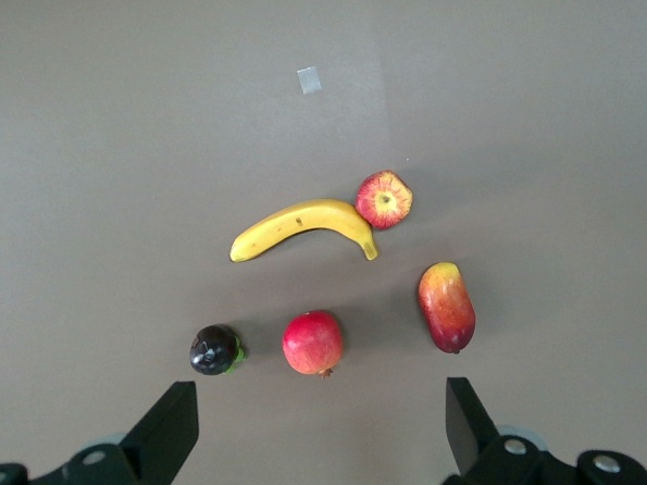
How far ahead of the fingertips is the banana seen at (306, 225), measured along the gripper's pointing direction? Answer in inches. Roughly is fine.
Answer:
14 in.
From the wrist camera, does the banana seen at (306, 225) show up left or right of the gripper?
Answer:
Left.
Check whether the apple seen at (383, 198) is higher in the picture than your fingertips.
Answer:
Yes.
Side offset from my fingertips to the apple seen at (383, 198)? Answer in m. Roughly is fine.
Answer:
Right 0.05 m.
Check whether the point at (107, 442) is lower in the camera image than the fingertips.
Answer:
Yes.
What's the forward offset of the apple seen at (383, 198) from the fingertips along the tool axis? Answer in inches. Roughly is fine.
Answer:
13 in.
